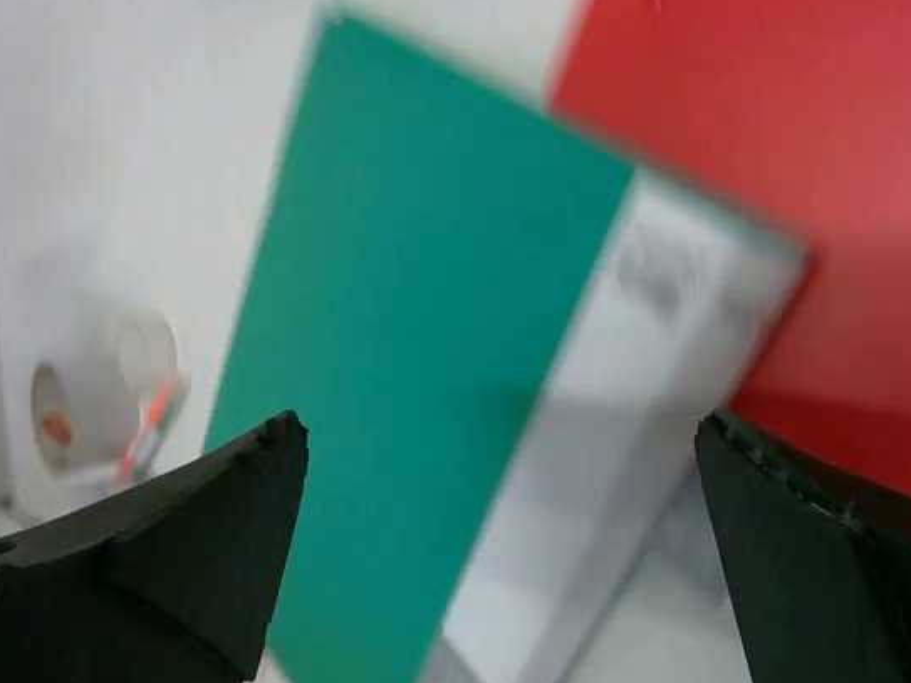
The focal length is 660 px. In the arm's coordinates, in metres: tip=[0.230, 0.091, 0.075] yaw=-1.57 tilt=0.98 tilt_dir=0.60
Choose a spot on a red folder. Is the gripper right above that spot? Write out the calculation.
Red folder: at (836, 130)
Where the gripper would land: (629, 379)
Error right in the picture ≈ 0.052 m
Error up in the picture ≈ 0.072 m
Picture right, in the arm's axes = (cos(yaw), sin(yaw)) = (cos(-1.57), sin(-1.57)) = (0.001, -1.000)
Picture up, in the arm's axes = (-sin(yaw), cos(yaw)) = (1.000, 0.001)
Move = error right × picture right + error up × picture up = 0.052 × (0.001, -1.000) + 0.072 × (1.000, 0.001) = (0.072, -0.052) m
Target = tip + move = (0.230, 0.091) + (0.072, -0.052) = (0.302, 0.039) m
Length of the move = √(0.072² + (-0.052)²) = 0.089 m
Lined up (within 0.02 m)? 0.089 ≥ 0.02, so no
